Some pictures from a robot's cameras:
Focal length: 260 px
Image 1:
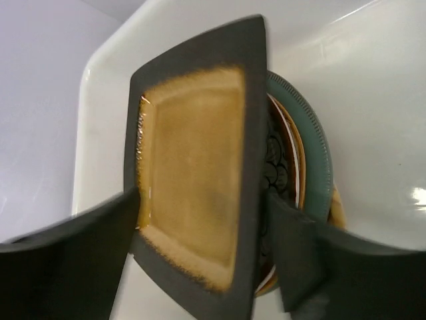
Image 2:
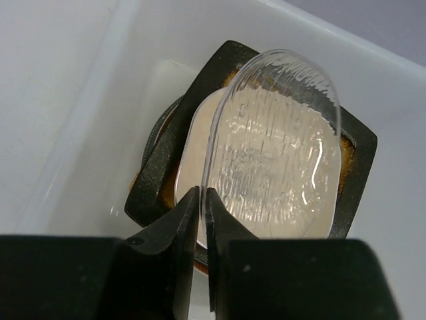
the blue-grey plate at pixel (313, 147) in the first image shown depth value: 7.4 inches
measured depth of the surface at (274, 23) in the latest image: 10.7 inches
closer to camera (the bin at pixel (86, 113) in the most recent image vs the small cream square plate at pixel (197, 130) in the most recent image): the bin
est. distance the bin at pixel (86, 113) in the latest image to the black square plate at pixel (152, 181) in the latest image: 2.8 inches
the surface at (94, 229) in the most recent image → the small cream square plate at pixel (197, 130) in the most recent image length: 6.5 inches
